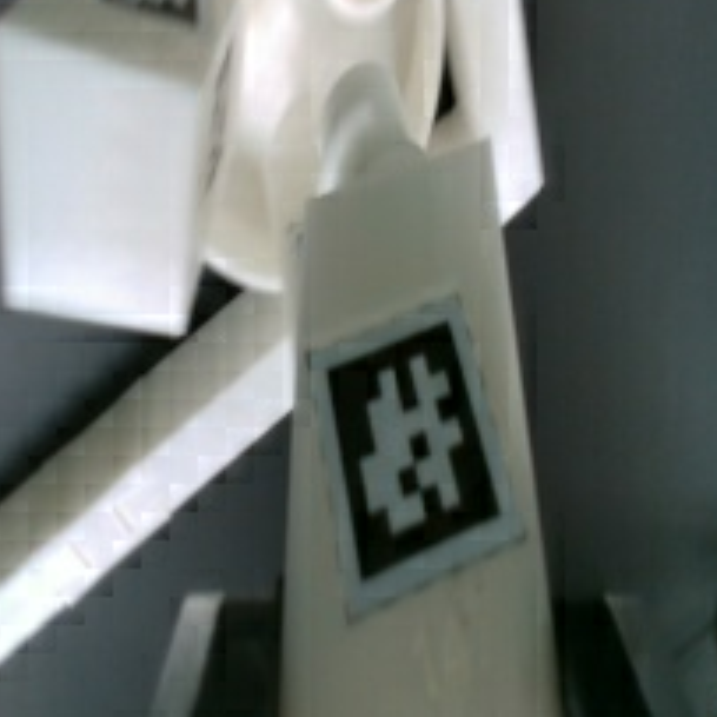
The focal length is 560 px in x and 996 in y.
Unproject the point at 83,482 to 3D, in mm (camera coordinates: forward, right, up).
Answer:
(238, -115, -29)

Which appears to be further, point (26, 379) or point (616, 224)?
point (616, 224)

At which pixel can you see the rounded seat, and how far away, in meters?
[354, 37], 0.203 meters

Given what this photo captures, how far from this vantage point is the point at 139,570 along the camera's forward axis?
293 millimetres

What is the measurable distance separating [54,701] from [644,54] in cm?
35.2

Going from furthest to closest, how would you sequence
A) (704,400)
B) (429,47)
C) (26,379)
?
(704,400)
(26,379)
(429,47)

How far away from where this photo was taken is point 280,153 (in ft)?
0.62

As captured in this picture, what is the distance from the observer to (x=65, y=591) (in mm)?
241

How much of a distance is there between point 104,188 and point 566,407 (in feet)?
0.89

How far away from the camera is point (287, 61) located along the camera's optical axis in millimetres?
202

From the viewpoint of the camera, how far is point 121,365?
0.24 m

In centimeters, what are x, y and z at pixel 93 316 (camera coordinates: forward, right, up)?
(12.5, -5.9, 0.5)

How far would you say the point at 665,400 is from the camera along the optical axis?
1.118 ft

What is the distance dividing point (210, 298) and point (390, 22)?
10.0cm

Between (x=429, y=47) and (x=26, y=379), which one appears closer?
(x=429, y=47)

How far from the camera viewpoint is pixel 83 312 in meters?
0.12

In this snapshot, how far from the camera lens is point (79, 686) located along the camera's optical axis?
31.4 centimetres

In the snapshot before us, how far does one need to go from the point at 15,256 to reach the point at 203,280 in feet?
0.40
